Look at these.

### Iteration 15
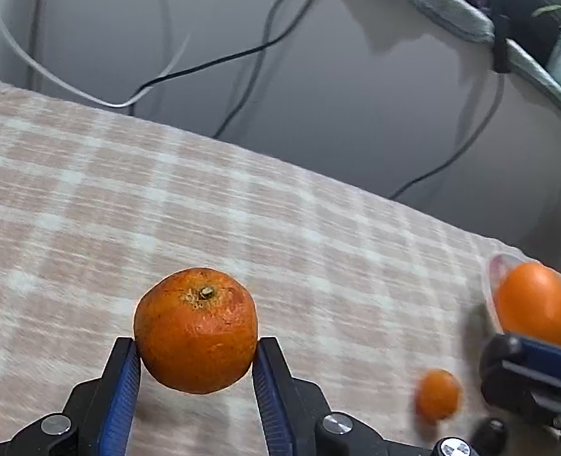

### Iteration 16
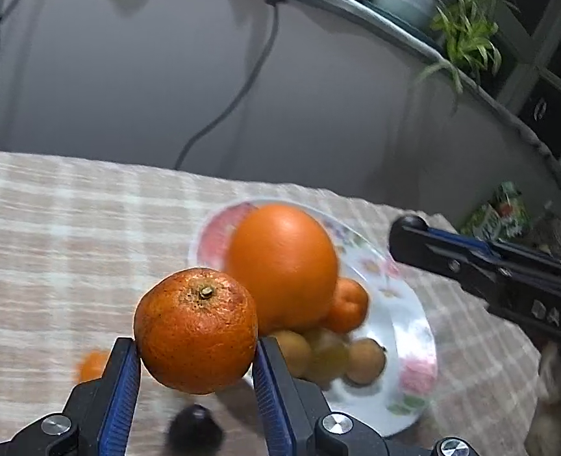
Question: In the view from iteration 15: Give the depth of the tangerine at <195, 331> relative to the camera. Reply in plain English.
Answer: The image puts the tangerine at <195, 331> at a depth of 10.5 centimetres.

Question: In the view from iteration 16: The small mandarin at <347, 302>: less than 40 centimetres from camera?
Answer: Yes.

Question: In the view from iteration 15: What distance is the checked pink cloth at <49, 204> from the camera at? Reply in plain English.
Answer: The depth of the checked pink cloth at <49, 204> is 17.8 centimetres.

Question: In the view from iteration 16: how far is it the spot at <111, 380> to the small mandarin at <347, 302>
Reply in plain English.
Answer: As the crow flies, the spot at <111, 380> to the small mandarin at <347, 302> is 17.4 centimetres.

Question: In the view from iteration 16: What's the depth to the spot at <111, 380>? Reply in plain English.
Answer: The depth of the spot at <111, 380> is 8.9 centimetres.

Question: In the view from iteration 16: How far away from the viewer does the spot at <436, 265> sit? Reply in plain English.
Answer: Relative to the camera, the spot at <436, 265> sits at a depth of 19.2 centimetres.

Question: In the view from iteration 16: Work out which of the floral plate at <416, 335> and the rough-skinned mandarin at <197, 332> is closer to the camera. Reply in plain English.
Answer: Of the floral plate at <416, 335> and the rough-skinned mandarin at <197, 332>, the shallower in depth is the rough-skinned mandarin.

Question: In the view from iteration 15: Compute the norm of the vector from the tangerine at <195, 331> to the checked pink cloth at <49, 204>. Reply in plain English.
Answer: In the real scene, the tangerine at <195, 331> and the checked pink cloth at <49, 204> are separated by 12.5 centimetres, point to point.

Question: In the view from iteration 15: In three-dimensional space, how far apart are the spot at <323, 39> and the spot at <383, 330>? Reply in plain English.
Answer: The segment joining the spot at <323, 39> and the spot at <383, 330> has a length of 31.2 centimetres.

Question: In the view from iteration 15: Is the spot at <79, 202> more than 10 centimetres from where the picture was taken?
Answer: Yes.

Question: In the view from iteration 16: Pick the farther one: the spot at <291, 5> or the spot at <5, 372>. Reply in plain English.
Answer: Checking the spot at <291, 5> against the spot at <5, 372>, the farther from the camera turns out to be the spot at <291, 5>.

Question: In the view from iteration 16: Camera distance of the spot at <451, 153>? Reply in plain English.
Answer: The distance between the lens and the spot at <451, 153> is 70.8 centimetres.

